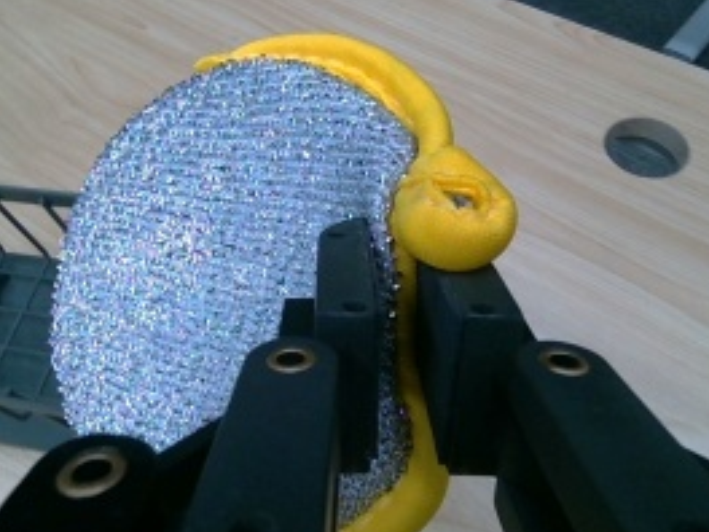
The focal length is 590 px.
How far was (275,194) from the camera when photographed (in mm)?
96

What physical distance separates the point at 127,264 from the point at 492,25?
402 millimetres

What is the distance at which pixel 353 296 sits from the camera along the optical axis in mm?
77

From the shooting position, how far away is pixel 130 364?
99mm

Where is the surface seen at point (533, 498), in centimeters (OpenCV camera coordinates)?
(2.1, 2.8, 7.0)

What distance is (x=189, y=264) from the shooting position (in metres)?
0.10

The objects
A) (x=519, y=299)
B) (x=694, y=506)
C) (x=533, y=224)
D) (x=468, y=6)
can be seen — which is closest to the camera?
(x=694, y=506)

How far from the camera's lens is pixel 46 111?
0.42 m

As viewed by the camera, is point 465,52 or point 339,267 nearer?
point 339,267

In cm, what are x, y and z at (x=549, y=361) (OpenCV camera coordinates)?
(2.4, 1.2, 7.3)

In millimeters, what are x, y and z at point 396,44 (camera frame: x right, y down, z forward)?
(31, -165, 430)

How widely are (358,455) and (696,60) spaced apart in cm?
149.5

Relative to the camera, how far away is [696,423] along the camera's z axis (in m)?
0.28

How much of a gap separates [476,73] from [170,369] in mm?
364

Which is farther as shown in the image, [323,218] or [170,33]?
[170,33]

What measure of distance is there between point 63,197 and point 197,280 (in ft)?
0.64

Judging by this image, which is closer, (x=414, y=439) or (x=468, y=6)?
(x=414, y=439)

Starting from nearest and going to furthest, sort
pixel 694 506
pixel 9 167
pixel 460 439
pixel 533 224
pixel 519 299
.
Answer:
pixel 694 506, pixel 460 439, pixel 519 299, pixel 533 224, pixel 9 167

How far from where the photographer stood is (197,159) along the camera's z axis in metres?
0.10

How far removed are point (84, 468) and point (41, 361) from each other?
10.67 inches

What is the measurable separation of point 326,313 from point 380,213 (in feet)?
0.09

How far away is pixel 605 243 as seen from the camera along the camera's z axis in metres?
0.33

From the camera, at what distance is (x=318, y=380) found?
6.7 cm
